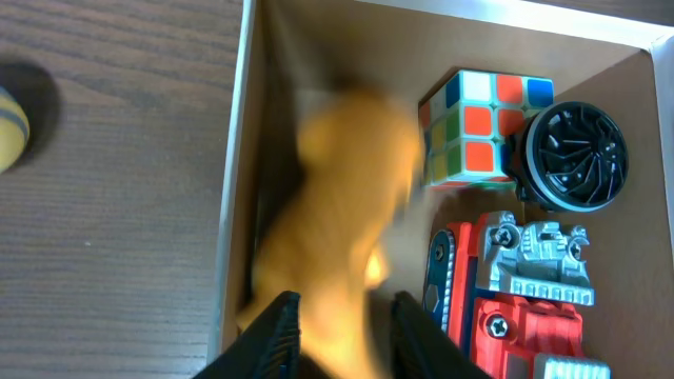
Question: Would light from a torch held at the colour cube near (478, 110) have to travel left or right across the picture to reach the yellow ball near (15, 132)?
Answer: left

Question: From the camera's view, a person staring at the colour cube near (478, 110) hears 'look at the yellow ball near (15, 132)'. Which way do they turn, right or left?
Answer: left

